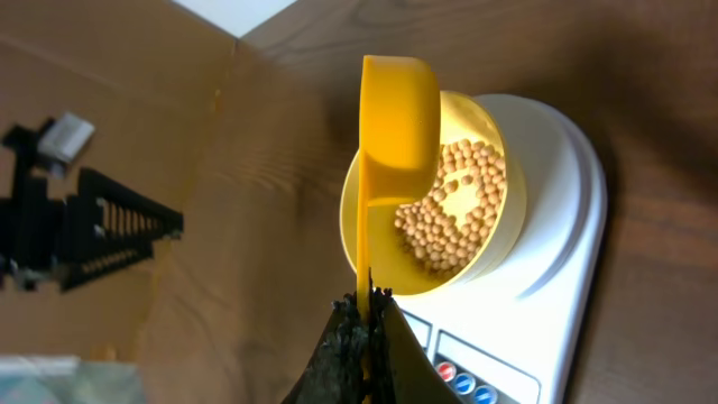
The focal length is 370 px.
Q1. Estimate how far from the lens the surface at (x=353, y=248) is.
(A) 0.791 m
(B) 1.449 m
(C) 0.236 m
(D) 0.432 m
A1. (C) 0.236 m

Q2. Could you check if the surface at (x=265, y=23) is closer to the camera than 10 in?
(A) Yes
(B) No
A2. (B) No

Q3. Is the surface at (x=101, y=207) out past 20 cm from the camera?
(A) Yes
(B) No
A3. (A) Yes

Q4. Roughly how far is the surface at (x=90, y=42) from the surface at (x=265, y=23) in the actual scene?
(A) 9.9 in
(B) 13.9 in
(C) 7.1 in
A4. (B) 13.9 in

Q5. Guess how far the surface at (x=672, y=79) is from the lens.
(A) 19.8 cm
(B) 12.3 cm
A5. (A) 19.8 cm

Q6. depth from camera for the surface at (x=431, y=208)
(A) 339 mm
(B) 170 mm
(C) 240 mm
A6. (C) 240 mm

